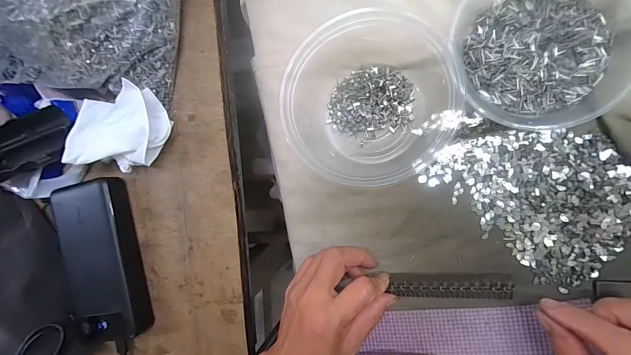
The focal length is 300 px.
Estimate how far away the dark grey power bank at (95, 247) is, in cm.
29.7
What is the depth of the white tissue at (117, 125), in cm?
27.9
